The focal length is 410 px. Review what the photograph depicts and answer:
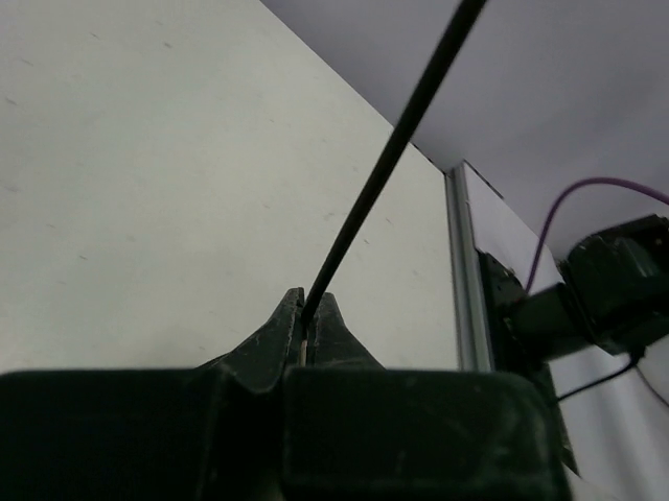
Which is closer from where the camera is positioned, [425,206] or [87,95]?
[87,95]

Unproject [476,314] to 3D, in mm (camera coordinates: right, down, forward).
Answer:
(137, 55, 376)

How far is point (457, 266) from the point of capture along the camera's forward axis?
0.418 m

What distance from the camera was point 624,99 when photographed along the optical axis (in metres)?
0.499

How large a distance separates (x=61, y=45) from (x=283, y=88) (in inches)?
7.00

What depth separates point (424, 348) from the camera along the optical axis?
29.7 centimetres

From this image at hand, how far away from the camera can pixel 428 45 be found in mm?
492

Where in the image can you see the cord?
[397, 146]

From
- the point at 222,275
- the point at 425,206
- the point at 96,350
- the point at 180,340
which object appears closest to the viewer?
the point at 96,350

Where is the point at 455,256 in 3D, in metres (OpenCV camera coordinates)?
(0.135, 0.002, 0.431)

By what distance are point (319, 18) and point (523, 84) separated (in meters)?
0.264

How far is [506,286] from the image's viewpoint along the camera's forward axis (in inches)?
17.20

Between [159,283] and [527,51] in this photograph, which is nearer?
[159,283]

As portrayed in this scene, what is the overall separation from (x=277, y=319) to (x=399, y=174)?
1.127ft

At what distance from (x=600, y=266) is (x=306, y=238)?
0.762ft

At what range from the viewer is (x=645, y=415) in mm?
582

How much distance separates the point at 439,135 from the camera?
56.5cm

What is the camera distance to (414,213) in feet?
1.322
